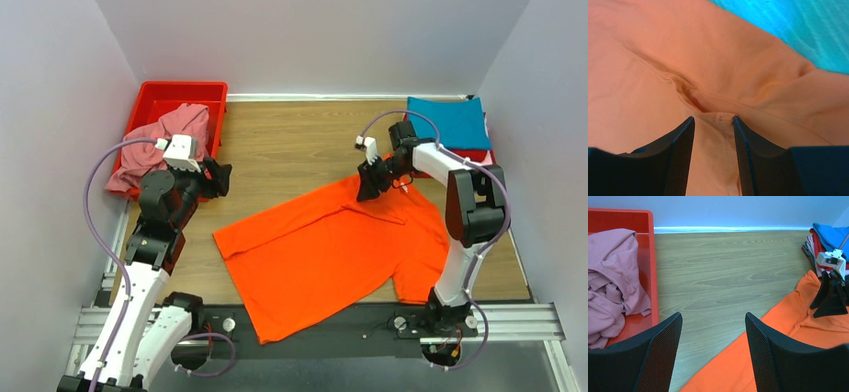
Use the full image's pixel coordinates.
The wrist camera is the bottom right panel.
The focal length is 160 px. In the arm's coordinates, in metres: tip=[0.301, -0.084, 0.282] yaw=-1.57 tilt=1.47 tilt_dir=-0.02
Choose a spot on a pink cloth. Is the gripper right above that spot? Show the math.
Pink cloth: pixel (612, 277)
Spot straight below the gripper: (695, 367)
Offset right in the image ≈ -0.183 m
Offset up in the image ≈ 0.139 m
Image right, in the arm's axes = (cos(yaw), sin(yaw)) = (cos(-1.57), sin(-1.57)) = (0.001, -1.000)
Image up, in the arm's axes = (-sin(yaw), cos(yaw)) = (1.000, 0.001)
Move = offset right × image right + offset up × image up = -0.183 × (0.001, -1.000) + 0.139 × (1.000, 0.001) = (0.139, 0.183) m
Goal = tip + move = (0.301, -0.084) + (0.139, 0.183) = (0.440, 0.099) m
Distance to move = √(0.139² + 0.183²) = 0.230 m
Lined up (within 0.02 m)? 0.230 ≥ 0.02, so no
